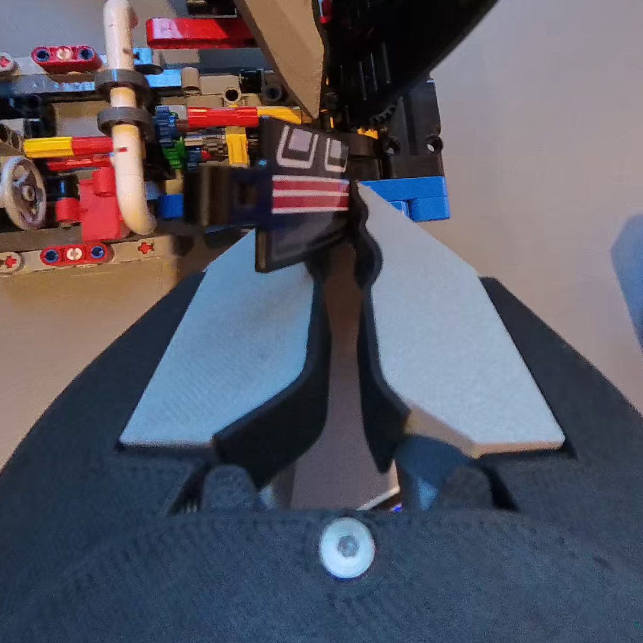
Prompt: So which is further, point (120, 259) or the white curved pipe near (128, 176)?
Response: Between point (120, 259) and the white curved pipe near (128, 176), the object deeper in the scene is point (120, 259).

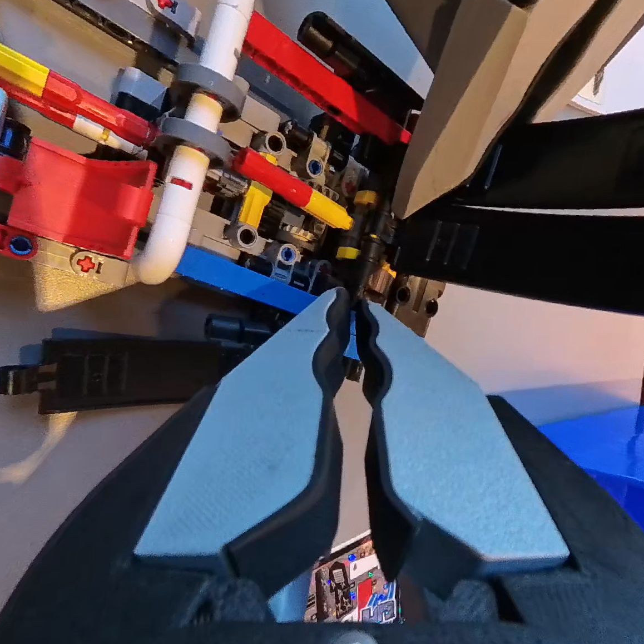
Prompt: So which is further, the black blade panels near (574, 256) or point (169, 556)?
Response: Between the black blade panels near (574, 256) and point (169, 556), the object deeper in the scene is the black blade panels near (574, 256).

